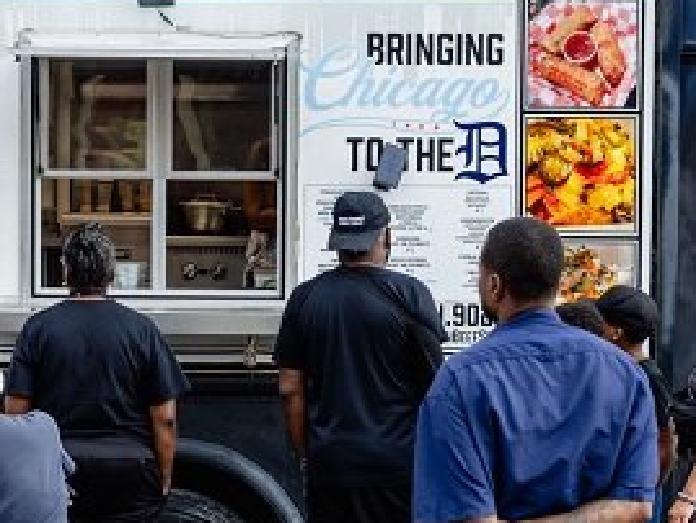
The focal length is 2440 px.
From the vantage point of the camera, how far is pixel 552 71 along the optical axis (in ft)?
31.5

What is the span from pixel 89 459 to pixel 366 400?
3.15 ft

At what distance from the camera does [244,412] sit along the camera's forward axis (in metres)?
9.60

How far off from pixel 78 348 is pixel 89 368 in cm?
8

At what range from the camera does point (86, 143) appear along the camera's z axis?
32.1 ft

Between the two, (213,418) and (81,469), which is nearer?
(81,469)

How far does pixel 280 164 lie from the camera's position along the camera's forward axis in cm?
964

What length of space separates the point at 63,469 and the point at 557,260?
5.67ft

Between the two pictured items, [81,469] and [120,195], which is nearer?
[81,469]

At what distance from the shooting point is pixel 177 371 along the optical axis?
8281mm

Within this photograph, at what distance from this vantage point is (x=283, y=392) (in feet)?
27.9

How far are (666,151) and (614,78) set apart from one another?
0.35m

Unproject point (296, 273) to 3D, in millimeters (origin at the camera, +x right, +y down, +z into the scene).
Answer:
(-202, 46, 9573)

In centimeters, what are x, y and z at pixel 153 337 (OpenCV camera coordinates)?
(-65, 26, 819)

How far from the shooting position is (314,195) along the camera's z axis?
9590 millimetres

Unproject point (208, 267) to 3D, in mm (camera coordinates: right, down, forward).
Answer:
(-562, 27, 9852)

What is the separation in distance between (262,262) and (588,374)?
4.30m

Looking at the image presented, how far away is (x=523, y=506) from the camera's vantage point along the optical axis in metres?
5.59

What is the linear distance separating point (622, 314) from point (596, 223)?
1.56 metres

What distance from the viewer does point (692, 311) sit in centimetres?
966
